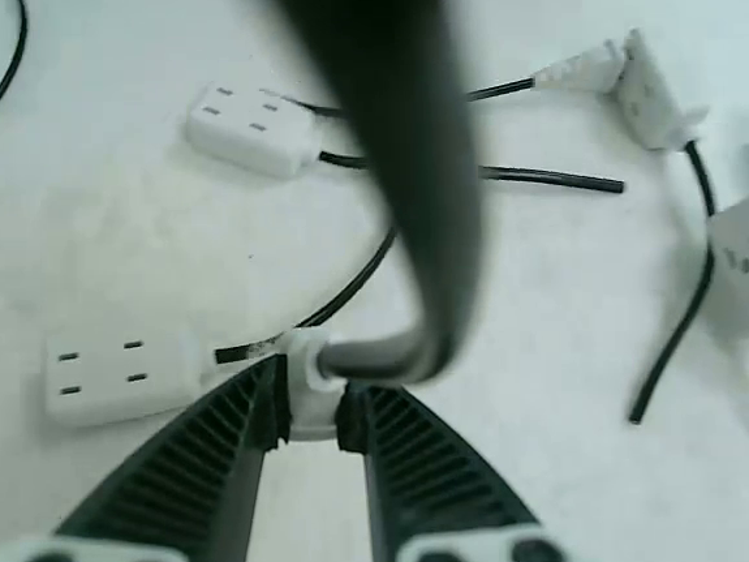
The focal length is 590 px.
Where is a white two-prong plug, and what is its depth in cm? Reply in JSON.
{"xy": [125, 370], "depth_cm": 20.4}
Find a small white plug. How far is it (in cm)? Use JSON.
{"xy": [249, 127], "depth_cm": 24.0}
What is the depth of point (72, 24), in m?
0.293
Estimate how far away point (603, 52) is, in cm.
26.6
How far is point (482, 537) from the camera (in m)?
0.077
